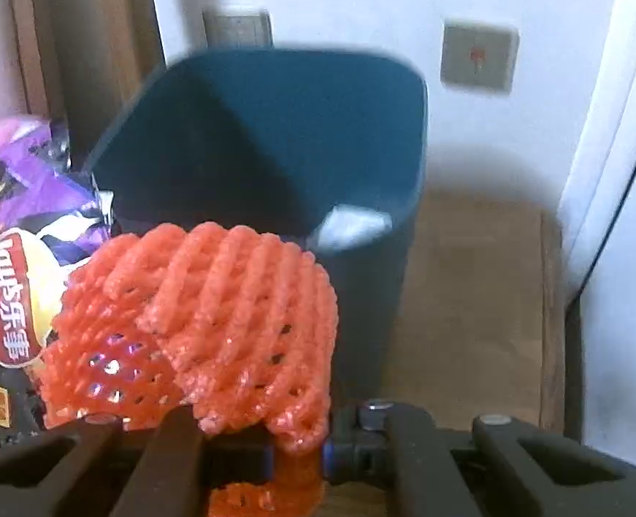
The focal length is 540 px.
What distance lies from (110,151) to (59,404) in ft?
1.097

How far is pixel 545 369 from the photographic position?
0.536 m

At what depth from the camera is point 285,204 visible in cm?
55.1

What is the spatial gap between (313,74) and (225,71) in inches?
3.09

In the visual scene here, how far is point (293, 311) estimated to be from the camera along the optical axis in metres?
0.104

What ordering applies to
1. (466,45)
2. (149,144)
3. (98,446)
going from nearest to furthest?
(98,446) → (149,144) → (466,45)

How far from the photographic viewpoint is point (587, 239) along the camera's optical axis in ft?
1.975

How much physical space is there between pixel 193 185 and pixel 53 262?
0.298m

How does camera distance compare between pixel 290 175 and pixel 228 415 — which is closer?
pixel 228 415

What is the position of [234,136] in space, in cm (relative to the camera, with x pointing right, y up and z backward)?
(-7.8, 11.5, -49.7)

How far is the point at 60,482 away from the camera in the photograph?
0.217 ft

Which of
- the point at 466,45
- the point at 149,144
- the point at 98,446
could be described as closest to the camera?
the point at 98,446

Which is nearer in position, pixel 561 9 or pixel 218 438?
pixel 218 438

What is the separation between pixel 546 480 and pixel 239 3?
61.4cm

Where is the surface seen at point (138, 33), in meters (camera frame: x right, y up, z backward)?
(-0.202, 0.254, -0.552)

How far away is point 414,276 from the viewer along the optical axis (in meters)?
0.618

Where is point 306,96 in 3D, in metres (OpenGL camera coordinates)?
(-0.010, 0.140, -0.455)

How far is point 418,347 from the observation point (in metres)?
0.563

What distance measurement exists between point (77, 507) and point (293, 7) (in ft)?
1.942

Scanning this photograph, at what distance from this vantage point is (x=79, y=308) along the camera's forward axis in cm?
10.4

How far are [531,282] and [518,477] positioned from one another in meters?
0.580

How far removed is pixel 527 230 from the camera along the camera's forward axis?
0.657 meters

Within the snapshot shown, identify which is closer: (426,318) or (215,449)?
(215,449)
